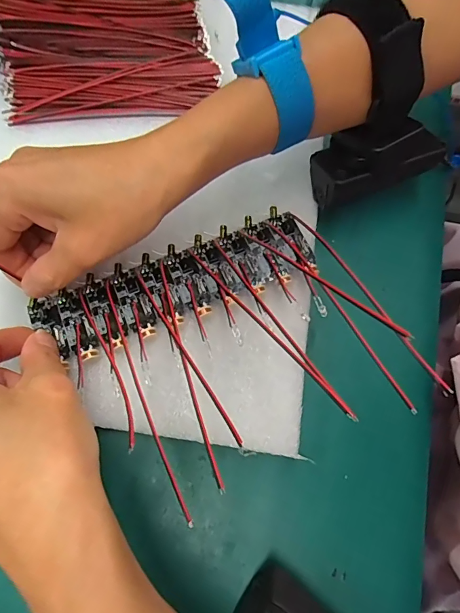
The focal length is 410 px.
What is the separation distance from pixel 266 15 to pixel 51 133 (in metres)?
0.15

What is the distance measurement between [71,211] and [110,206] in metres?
0.02

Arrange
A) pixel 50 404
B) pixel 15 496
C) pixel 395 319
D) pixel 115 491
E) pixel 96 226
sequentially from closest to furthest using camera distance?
pixel 15 496
pixel 50 404
pixel 96 226
pixel 115 491
pixel 395 319

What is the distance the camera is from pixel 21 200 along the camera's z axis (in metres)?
0.17

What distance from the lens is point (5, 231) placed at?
17.8 cm

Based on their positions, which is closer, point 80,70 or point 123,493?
point 123,493

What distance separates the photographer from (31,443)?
0.14m

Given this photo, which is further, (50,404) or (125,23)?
(125,23)

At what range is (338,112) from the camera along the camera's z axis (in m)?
0.20

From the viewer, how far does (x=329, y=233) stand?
25.2 cm

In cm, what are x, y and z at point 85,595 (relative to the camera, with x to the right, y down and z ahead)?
(-4.5, 9.0, 12.4)

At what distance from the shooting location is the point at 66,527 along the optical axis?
0.13 m

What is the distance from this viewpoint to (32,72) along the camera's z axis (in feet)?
0.84

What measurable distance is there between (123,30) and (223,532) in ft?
1.00

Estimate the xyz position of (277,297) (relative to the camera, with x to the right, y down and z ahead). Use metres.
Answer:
(0.026, -0.005, 0.226)

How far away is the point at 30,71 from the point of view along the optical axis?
257 mm

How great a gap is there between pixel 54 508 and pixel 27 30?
0.936ft

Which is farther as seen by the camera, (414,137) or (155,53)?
(155,53)

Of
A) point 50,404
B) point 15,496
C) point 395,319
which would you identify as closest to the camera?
point 15,496

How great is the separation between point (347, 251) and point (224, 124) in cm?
11.6

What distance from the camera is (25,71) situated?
257mm

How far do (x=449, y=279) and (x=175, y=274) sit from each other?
23.6cm

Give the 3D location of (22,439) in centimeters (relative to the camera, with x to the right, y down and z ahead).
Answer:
(-7.2, 4.6, 13.8)
